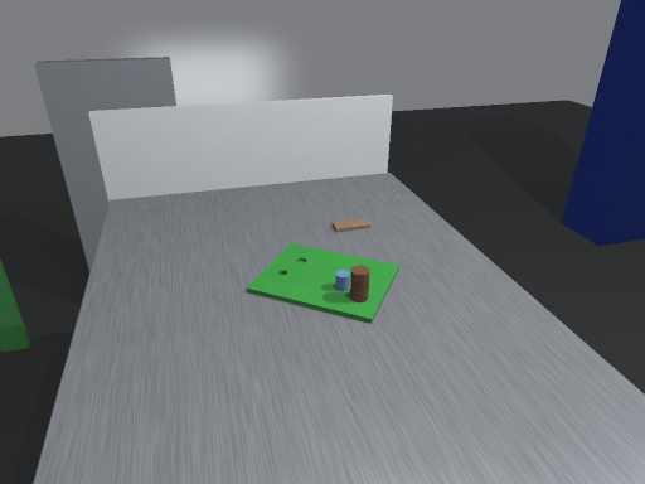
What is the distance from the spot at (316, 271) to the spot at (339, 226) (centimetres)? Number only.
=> 18.2
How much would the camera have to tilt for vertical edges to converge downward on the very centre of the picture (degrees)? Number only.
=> 62
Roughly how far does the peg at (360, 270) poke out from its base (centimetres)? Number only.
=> 5.2
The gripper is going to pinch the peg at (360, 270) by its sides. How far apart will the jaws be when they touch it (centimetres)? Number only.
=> 2.9
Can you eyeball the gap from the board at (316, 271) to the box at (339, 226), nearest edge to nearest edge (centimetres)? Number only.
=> 9.1
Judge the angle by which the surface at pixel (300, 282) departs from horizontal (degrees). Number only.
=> 0
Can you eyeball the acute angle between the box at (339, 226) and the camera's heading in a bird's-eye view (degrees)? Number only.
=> 74
